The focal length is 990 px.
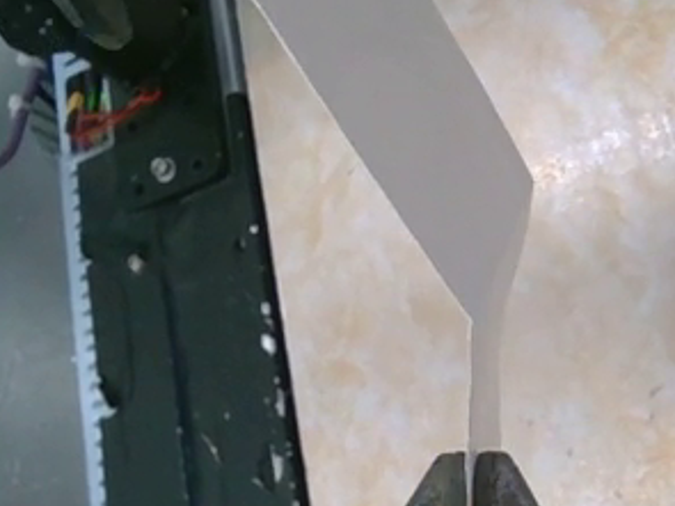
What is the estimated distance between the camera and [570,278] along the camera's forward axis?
436 millimetres

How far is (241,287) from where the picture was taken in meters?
0.533

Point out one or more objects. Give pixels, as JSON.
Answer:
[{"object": "letter", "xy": [358, 33]}]

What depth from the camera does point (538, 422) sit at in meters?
0.428

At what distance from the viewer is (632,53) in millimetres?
447

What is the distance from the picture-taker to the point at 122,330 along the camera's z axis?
1.846 feet

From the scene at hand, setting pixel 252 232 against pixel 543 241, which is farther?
pixel 252 232

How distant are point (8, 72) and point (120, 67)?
0.125 meters

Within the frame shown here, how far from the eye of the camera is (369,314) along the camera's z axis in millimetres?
489

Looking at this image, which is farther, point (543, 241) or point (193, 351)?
point (193, 351)

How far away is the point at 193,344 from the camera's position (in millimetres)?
539

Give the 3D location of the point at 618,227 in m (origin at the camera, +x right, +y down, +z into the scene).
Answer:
(0.125, -0.011, 0.430)

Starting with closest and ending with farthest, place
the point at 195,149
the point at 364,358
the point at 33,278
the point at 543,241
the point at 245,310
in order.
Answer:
the point at 543,241, the point at 364,358, the point at 245,310, the point at 195,149, the point at 33,278

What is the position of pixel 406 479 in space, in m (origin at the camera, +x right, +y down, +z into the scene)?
(0.033, 0.105, 0.456)

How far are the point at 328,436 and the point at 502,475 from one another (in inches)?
14.31

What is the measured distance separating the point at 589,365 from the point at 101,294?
0.937 ft

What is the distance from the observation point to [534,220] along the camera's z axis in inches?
17.76

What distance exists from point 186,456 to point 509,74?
252mm
